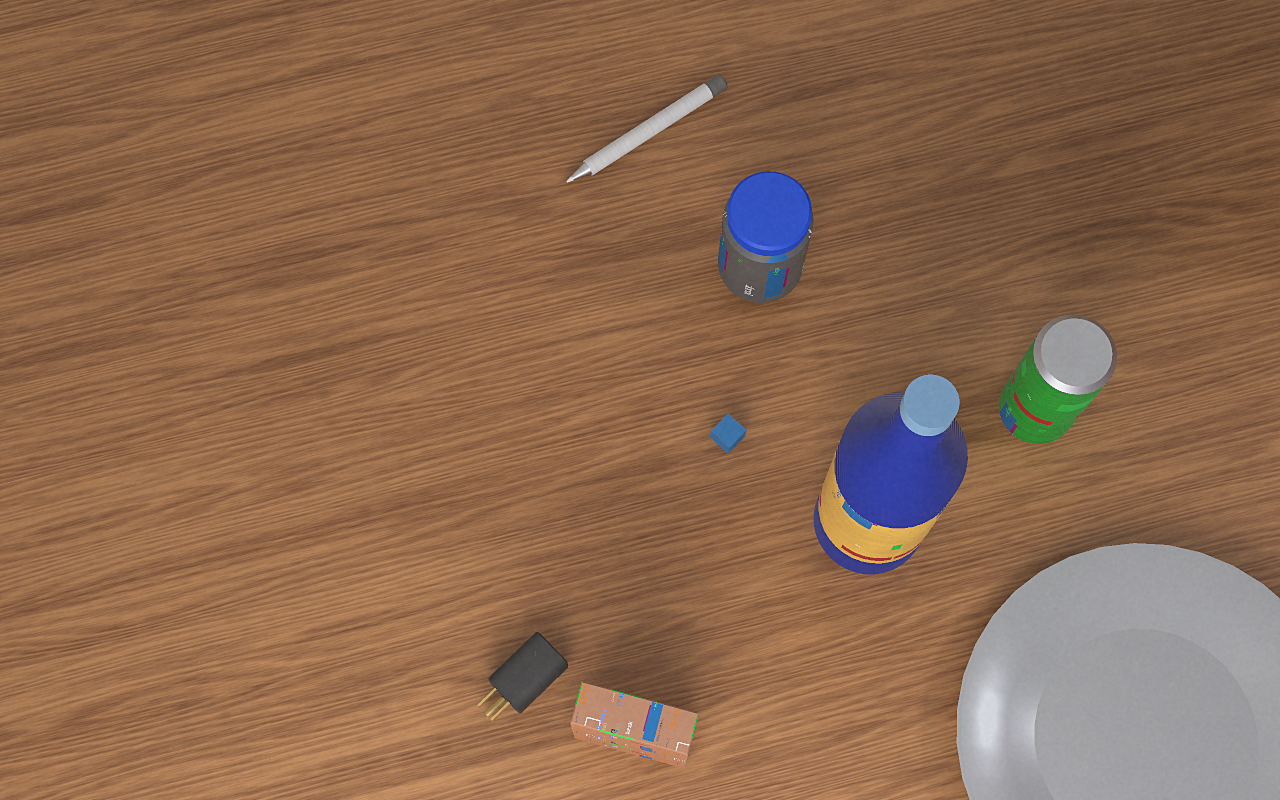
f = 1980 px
Straight-line distance, the cube at x=728, y=433 to the jar at x=765, y=237? I need it in m. Digits only.
=> 0.14
How far is the charger at x=525, y=675 from me, looking through this camera? I need it in m. Digits only.
=> 1.30
Does the gap between the lens and the cube at x=728, y=433 exceed 0.92 meters?
=> Yes.
Please tell me the depth of the marker at x=650, y=127 as seen from the camera. I need it in m. Digits only.
=> 1.42
Is the jar at x=765, y=237 more than 2.9 meters from where the picture was taken?
=> No.
If you measured straight from the marker at x=650, y=127 to the charger at x=525, y=675 with a ruler, what would you get? I need it in m. Digits only.
=> 0.40
From the camera, how far is the spot at pixel x=1109, y=364? I need it in m. Digits only.
=> 1.24
